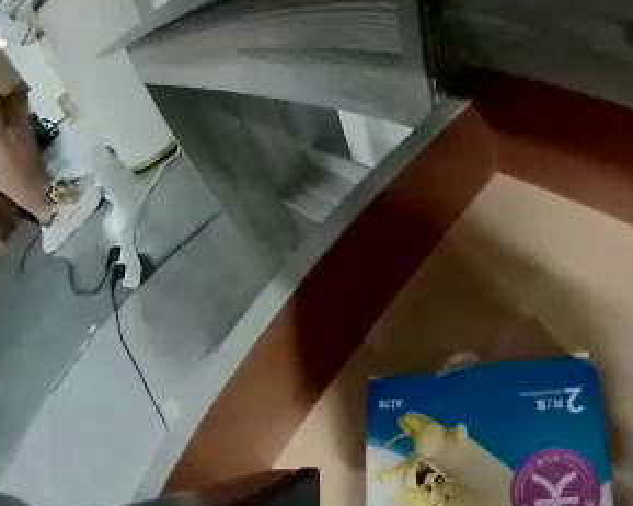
Please report the distance between the lens and pixel column 393, row 299. Roughly is fine. Reply in plain English. The camera is 15 cm from pixel column 393, row 299.
Pixel column 242, row 305 is it farther from camera than pixel column 496, row 290? Yep
How far into the scene is pixel column 312, row 165, counting from the camera? Roughly is fine. Reply in plain English. Close to 83 cm.
If you measured from the camera, would pixel column 491, row 90 or pixel column 206, row 312 be closer? Reply in plain English. Pixel column 491, row 90, I think.
i need the depth for pixel column 531, row 141
Roughly is fine. Reply in plain English. Roughly 13 cm from the viewpoint.
So how far is pixel column 531, row 141 from pixel column 242, row 305? Roughly is fine. Reply in plain English. Roughly 91 cm.
